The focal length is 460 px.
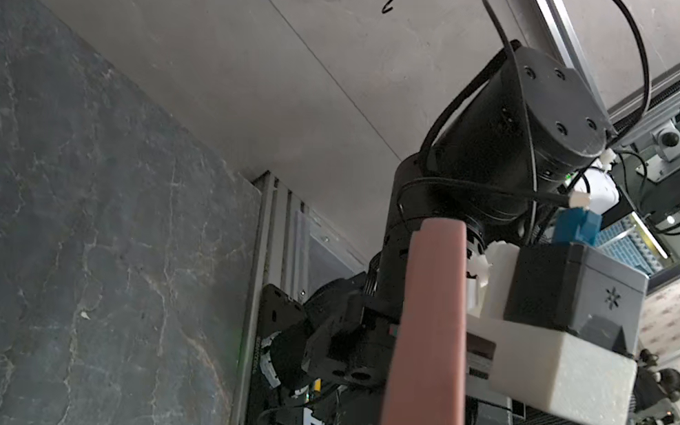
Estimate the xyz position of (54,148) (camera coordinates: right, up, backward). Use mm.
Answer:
(-255, 54, -475)

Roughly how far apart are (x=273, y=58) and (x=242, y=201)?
18.8 cm

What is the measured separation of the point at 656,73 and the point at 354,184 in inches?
20.09

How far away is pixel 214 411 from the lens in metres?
0.45

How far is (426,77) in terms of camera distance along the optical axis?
67.1cm

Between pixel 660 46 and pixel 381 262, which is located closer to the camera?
pixel 381 262

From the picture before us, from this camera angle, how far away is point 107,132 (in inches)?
21.08

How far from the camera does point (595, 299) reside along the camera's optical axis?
0.376 feet

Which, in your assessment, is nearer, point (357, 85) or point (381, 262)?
point (381, 262)

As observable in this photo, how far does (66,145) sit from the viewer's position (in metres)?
0.49

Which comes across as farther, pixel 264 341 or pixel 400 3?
pixel 400 3

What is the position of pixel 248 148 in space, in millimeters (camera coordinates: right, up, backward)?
(-131, 91, -740)

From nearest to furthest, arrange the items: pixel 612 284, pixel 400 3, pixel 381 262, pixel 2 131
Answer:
pixel 612 284 → pixel 381 262 → pixel 2 131 → pixel 400 3

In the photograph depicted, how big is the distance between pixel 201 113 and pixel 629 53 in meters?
0.64

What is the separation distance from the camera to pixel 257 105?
0.70 metres

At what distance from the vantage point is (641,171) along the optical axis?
71.0 cm

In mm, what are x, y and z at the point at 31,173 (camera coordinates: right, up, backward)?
(-256, 31, -442)

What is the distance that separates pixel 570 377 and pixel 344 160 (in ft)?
2.16

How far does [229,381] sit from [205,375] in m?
0.03

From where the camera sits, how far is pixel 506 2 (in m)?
0.60

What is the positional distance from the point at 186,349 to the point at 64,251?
0.13 metres

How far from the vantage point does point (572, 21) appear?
2.014 feet

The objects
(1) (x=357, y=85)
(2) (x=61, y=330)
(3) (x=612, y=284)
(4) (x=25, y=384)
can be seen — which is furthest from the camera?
(1) (x=357, y=85)
